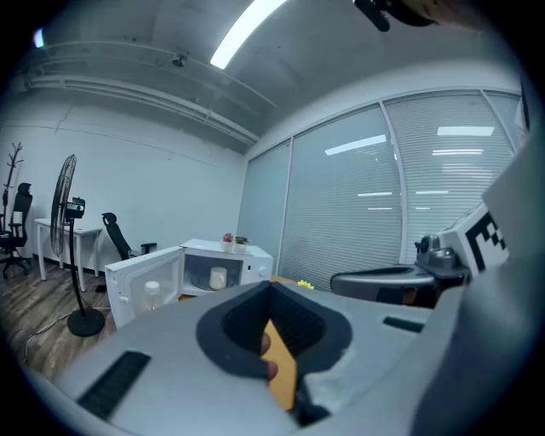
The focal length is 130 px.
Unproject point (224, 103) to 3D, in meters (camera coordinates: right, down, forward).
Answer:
(-0.909, -2.224, 1.934)

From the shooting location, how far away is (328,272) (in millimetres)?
959

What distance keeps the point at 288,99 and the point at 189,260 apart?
9.068 ft

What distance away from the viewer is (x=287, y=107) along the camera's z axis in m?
1.783

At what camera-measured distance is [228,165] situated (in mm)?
2337

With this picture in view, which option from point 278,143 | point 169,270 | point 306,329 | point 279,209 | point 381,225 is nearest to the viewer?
point 306,329

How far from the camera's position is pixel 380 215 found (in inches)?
29.45

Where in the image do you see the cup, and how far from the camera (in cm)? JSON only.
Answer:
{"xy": [219, 277], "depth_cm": 56.0}

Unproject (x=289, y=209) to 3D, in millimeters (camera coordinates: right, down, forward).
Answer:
(199, -83, 1410)

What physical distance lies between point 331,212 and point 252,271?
31.97 inches

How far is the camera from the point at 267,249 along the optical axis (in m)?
1.566

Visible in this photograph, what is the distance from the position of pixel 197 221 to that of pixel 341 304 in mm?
2242

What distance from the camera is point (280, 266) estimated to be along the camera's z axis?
135.1 centimetres

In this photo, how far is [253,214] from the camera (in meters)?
1.938

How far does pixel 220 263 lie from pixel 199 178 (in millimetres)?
1788

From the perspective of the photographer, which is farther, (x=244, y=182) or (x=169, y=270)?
(x=244, y=182)

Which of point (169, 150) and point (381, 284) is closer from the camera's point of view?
point (381, 284)

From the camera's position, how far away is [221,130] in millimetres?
1950
